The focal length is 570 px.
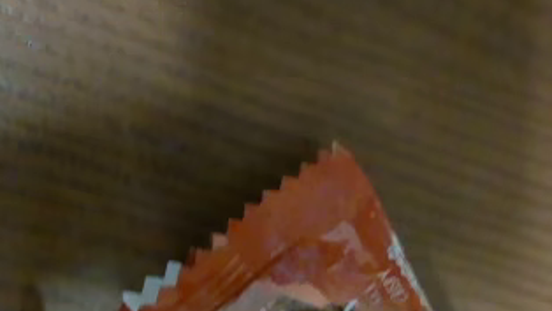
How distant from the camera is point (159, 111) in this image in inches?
3.73

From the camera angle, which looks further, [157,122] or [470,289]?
[470,289]

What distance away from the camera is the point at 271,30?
0.326 feet

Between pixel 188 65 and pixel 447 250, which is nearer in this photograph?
pixel 188 65

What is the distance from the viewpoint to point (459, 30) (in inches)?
4.46

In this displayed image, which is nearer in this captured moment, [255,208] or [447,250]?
[255,208]

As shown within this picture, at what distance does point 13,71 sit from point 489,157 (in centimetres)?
9.2

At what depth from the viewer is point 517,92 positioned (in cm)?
12.1

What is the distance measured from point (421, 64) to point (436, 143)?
0.63 inches

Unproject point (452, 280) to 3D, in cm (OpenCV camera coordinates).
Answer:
(3.7, 2.6, 12.4)

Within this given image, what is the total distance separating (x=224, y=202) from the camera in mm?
102

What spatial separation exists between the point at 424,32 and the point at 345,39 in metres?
0.016

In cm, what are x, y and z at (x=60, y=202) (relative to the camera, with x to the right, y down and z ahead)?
(-3.6, 0.8, 9.1)

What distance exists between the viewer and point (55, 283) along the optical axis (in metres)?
0.093

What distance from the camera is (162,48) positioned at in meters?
0.093

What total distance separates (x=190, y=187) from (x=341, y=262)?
1.13 inches

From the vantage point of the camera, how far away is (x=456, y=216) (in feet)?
0.398

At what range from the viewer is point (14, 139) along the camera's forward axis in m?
0.087

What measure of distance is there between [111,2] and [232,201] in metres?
0.040

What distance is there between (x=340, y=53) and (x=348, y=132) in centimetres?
1.5

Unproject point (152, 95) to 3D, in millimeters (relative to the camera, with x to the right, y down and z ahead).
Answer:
(-21, -10, 94)
